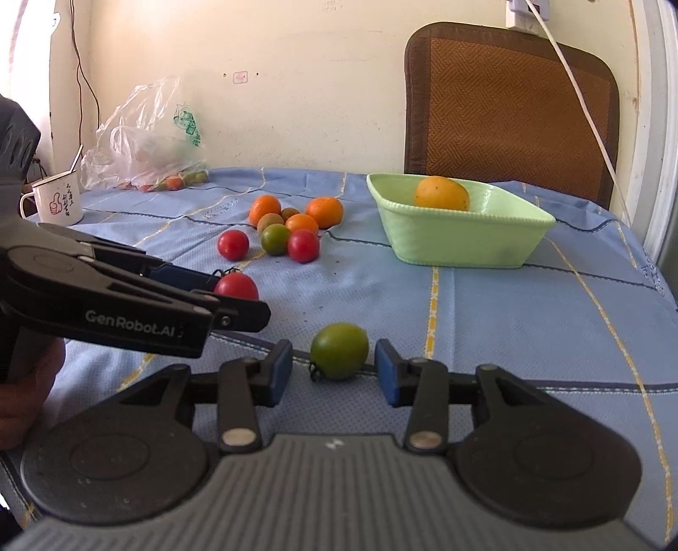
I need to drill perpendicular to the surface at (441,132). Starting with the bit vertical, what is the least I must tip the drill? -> 89°.
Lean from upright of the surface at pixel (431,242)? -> 17°.
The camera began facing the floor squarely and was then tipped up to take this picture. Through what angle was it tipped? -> 60°.
